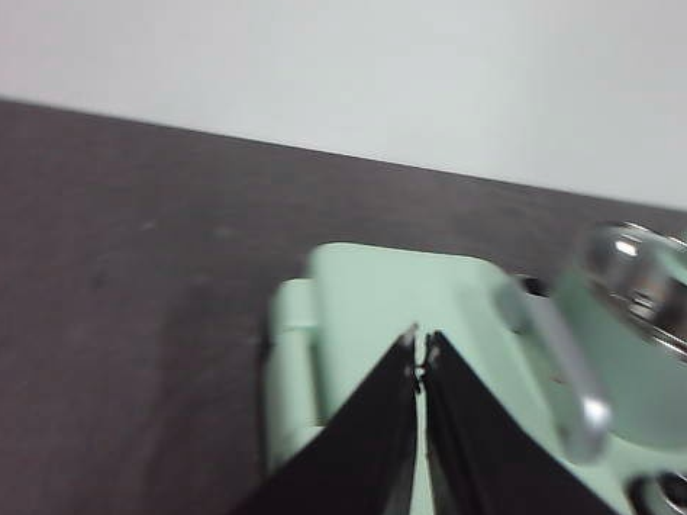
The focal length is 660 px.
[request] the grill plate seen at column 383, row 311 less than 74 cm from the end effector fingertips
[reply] yes
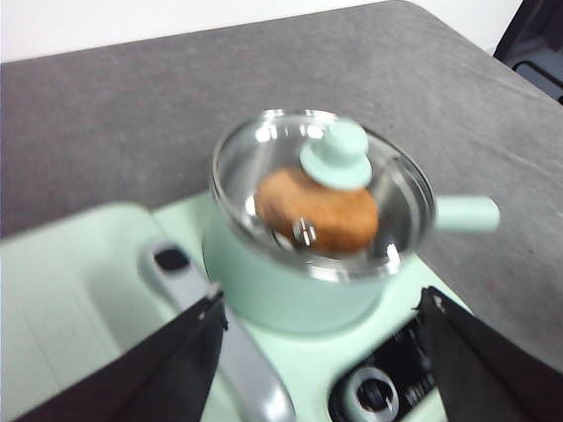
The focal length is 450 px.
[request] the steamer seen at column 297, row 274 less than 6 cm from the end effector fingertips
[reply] no
